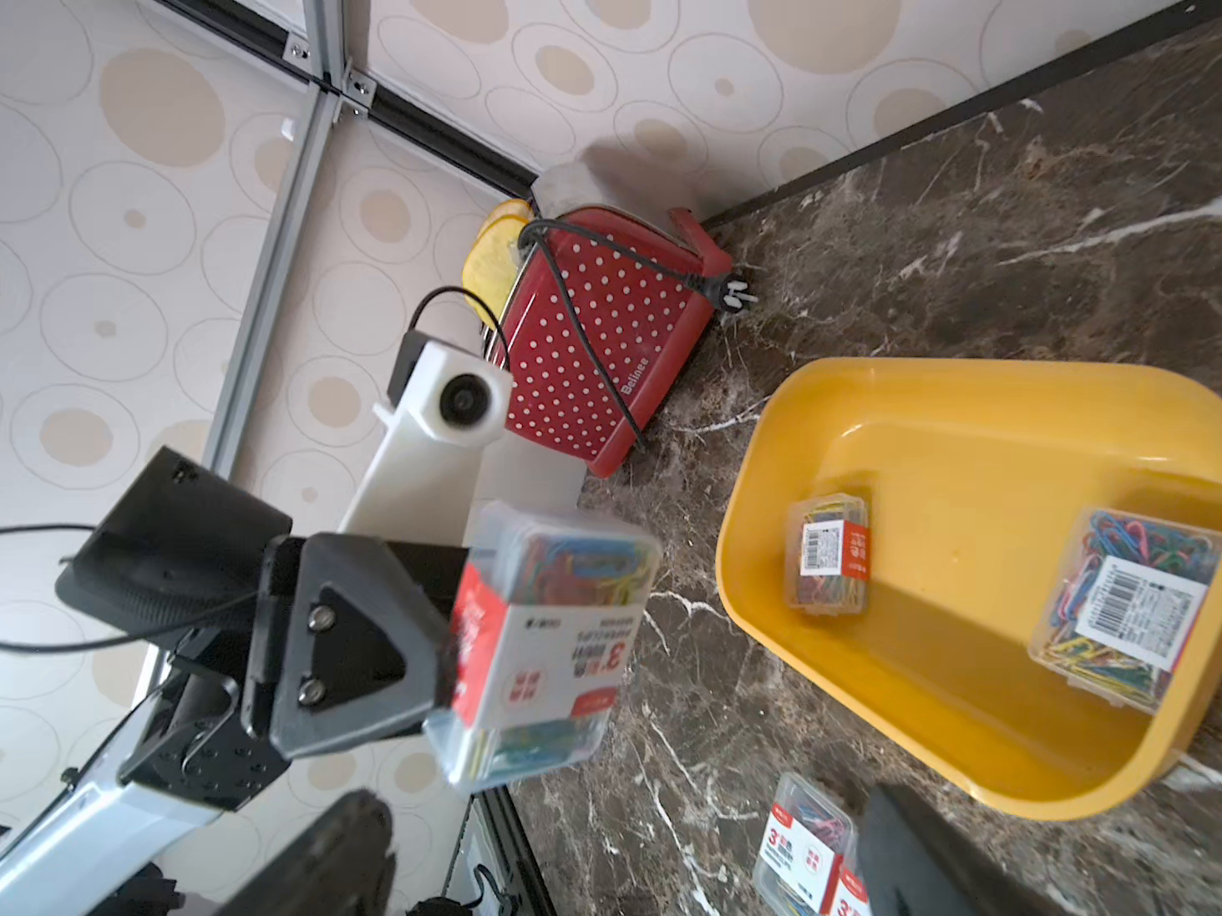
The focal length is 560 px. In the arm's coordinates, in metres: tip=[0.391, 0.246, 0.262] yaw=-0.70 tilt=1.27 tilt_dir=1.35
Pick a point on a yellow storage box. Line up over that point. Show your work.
Yellow storage box: at (954, 407)
Where the gripper would land: (1178, 849)
Gap right in the image ≈ -0.010 m
Gap up in the image ≈ 0.195 m
Image right, in the arm's axes = (cos(yaw), sin(yaw)) = (cos(-0.70), sin(-0.70)) = (0.765, -0.644)
Image up, in the arm's axes = (-sin(yaw), cos(yaw)) = (0.644, 0.765)
Move = gap right × image right + gap up × image up = -0.010 × (0.765, -0.644) + 0.195 × (0.644, 0.765) = (0.118, 0.156) m
Target = tip + move = (0.391, 0.246) + (0.118, 0.156) = (0.509, 0.402) m
Length of the move = √(0.118² + 0.156²) = 0.196 m
Lined up before the move (within 0.02 m)? 0.196 ≥ 0.02, so no
